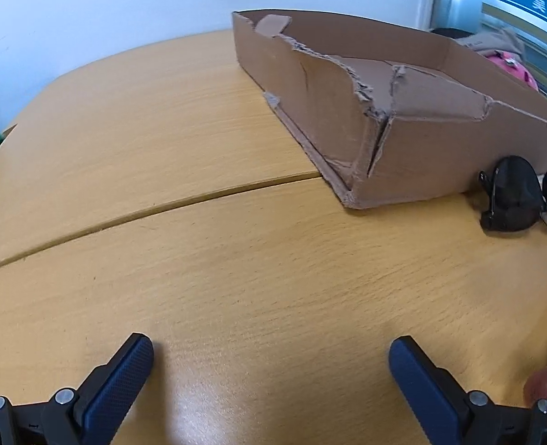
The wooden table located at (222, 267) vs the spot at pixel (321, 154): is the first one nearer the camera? Yes
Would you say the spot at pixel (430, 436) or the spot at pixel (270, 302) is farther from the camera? The spot at pixel (270, 302) is further.
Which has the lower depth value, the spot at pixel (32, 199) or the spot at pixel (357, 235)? Closer: the spot at pixel (357, 235)
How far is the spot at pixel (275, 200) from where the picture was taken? About 16.8 centimetres from the camera.
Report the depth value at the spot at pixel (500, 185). Depth: 13.9 centimetres.
